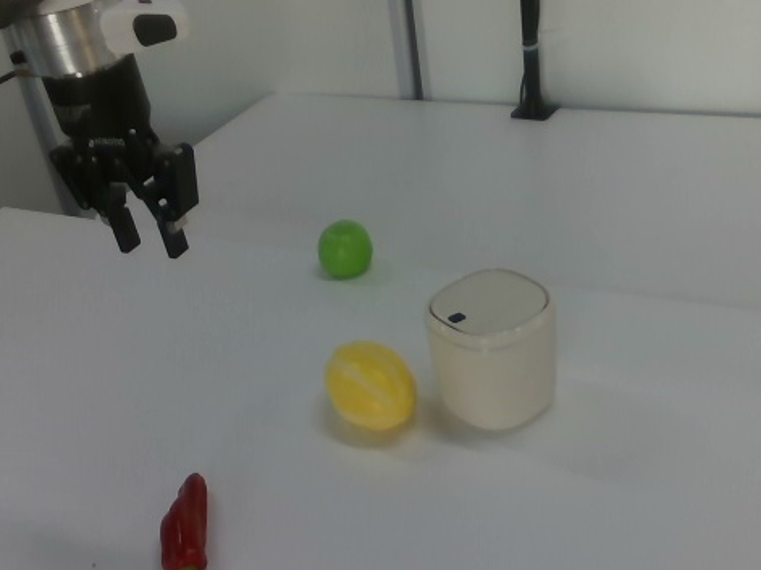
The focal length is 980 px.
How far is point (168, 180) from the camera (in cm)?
80.5
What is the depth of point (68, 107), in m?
0.773
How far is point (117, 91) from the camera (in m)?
0.773
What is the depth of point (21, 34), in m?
0.741
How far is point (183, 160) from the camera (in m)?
0.805
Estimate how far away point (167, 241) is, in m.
0.851
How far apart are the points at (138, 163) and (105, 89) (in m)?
0.070
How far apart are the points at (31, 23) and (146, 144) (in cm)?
12.5
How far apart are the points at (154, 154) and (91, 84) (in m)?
0.075
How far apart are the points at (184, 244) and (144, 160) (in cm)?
8.7
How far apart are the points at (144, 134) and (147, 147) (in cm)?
1.1
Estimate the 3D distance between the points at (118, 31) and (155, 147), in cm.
9.8
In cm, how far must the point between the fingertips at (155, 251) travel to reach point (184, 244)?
3.8
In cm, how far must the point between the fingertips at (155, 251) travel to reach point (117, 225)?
4.0
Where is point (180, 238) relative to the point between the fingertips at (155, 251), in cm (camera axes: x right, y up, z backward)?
2.8, 0.9, 2.9
